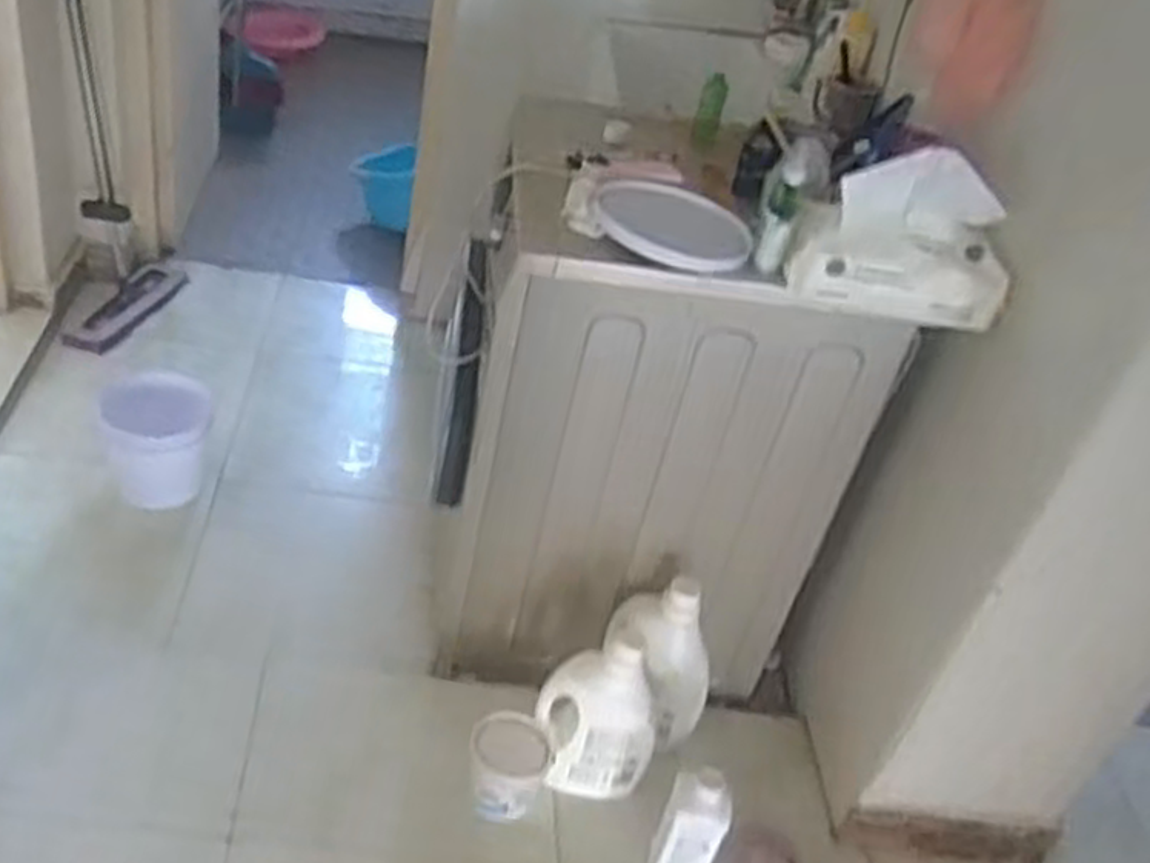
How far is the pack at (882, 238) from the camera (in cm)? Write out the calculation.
Endpoints: (784, 274), (1007, 274)
Real size ≈ 27.8 cm
Size in pixels = 1007 - 784 = 223 px
Focal length ≈ 1120 px
Depth = focal length × real size / size in pixels = 1120 × 27.8 / 223 = 139.6 cm
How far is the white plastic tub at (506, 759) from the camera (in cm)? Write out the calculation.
Endpoints: (511, 711), (511, 821)
Real size ≈ 16.7 cm
Size in pixels = 821 - 711 = 110 px
Depth = focal length × real size / size in pixels = 1120 × 16.7 / 110 = 170.0 cm
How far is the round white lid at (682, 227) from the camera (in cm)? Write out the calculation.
Endpoints: (593, 199), (752, 252)
Real size ≈ 23.2 cm
Size in pixels = √((752 - 593)² + (252 - 199)²) = 168 px
Depth = focal length × real size / size in pixels = 1120 × 23.2 / 168 = 154.7 cm
